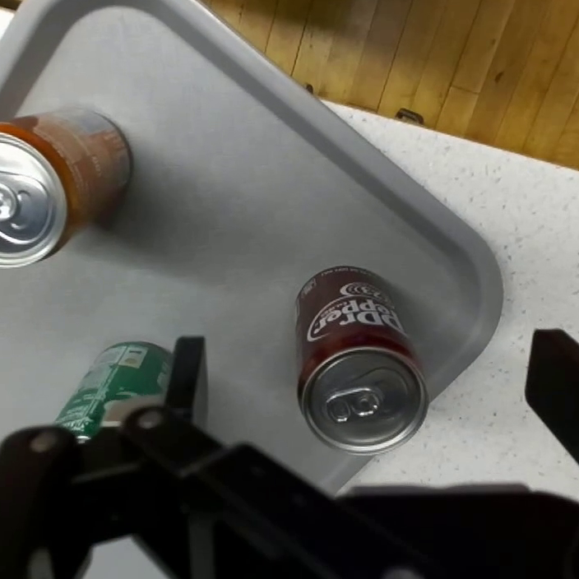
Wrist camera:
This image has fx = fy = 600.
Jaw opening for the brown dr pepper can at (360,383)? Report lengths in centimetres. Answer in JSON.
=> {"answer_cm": 5.0}
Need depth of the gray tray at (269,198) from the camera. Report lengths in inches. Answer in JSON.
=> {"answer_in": 13.2}
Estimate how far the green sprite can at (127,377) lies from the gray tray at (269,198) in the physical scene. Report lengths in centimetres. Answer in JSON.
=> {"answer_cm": 12.5}
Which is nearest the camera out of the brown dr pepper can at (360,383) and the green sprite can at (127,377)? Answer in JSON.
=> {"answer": "brown dr pepper can"}
